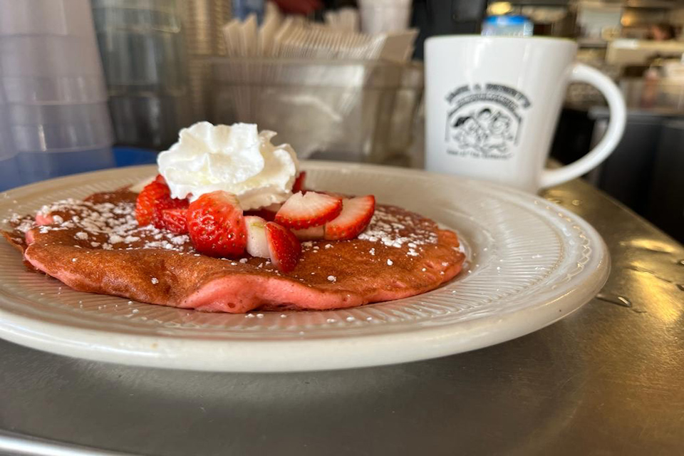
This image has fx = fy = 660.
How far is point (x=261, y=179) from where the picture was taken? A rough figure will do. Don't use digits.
Thirty-one centimetres

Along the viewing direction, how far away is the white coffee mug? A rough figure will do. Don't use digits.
Thirty-nine centimetres

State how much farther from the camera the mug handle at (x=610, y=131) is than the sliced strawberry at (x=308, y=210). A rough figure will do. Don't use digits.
Eleven centimetres

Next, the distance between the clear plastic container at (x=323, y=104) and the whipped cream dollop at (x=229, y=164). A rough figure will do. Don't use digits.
Twenty-one centimetres

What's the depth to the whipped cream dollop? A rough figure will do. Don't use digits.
Thirty-one centimetres

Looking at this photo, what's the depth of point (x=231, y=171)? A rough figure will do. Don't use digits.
Thirty-one centimetres

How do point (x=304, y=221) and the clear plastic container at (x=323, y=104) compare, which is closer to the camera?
Point (x=304, y=221)

